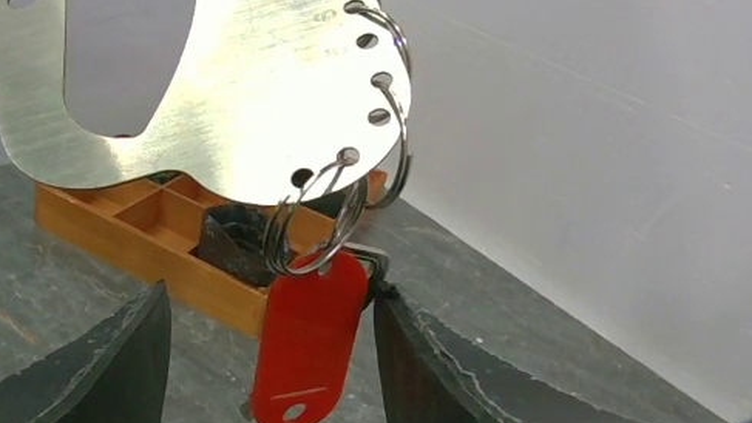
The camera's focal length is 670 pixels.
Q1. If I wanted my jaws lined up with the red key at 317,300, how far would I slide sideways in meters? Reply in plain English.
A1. Compared with the fingertips, the red key at 317,300 sits off to the side by 0.009 meters right.

